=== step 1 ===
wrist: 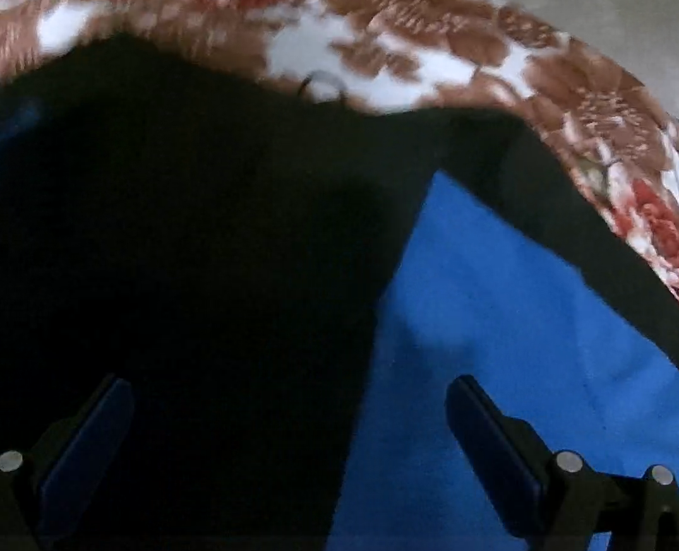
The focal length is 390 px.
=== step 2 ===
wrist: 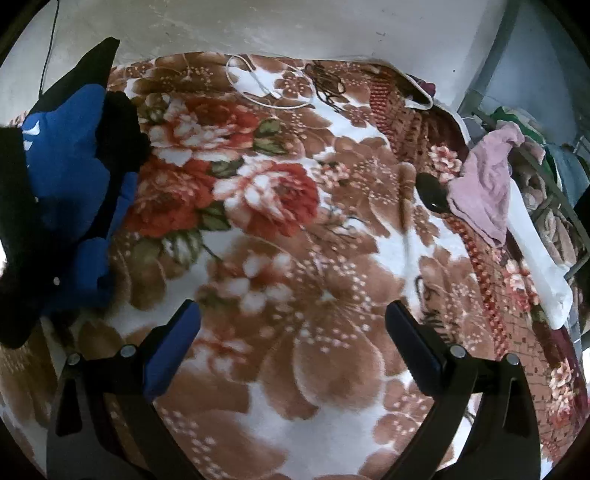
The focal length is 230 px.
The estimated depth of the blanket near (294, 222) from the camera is 0.255 m.
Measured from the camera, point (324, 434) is 0.134 m away.
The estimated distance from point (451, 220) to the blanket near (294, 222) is 0.306 m.
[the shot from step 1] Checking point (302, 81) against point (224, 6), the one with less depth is point (302, 81).
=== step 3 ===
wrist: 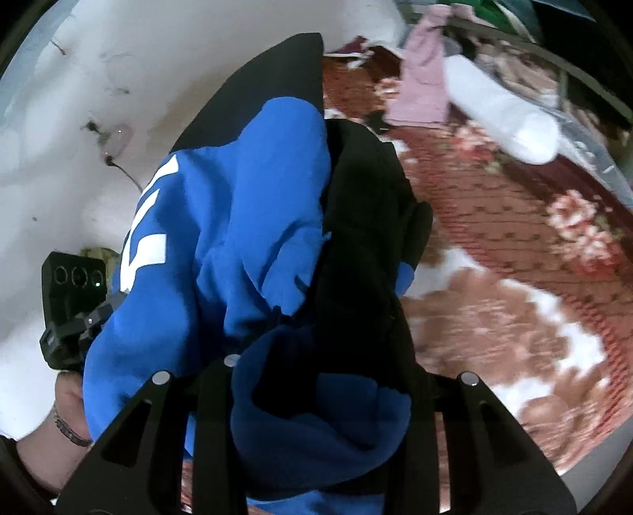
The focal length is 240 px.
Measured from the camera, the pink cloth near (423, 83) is 0.485 m away.
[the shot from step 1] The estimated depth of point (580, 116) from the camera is 0.322 m.
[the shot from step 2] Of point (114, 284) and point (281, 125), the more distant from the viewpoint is point (281, 125).
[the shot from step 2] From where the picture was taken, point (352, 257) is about 0.245 m away.
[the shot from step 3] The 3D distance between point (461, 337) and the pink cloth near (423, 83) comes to 0.620 m.
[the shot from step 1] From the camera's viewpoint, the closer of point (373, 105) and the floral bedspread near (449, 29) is point (373, 105).
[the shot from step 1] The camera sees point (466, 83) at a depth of 0.315 m.
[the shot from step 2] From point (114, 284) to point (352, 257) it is 0.249 m.
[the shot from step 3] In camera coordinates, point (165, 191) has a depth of 0.140 m.
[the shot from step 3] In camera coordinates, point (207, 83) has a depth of 0.631 m.
